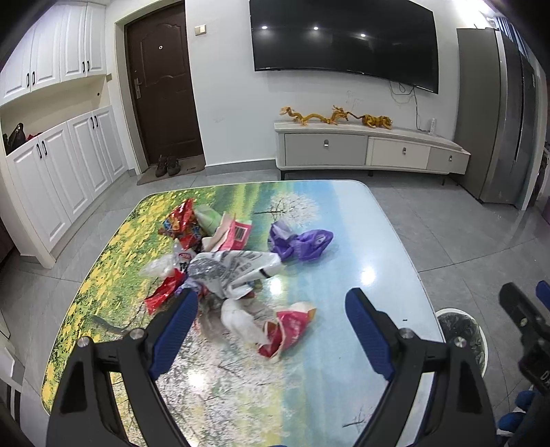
Input: the spot at pixel [356, 346] further than 17 inches from cam
Answer yes or no.
Output: No
Input: Depth to the spot at pixel [399, 276], please. Give it in inches.
Output: 10.1 inches
Input: The spot at pixel [182, 89] — depth? Give it in inches.
Output: 66.7 inches
Input: Is the spot at pixel [233, 171] farther from the camera than the spot at pixel [213, 339], or is it the other way around?
Output: The spot at pixel [233, 171]
Input: Report the depth value at the spot at pixel [118, 135]. Give it in inches.
Output: 67.6 inches
Input: What's the camera depth reading for the spot at pixel [330, 388]? Give it in inches.
Output: 6.3 inches
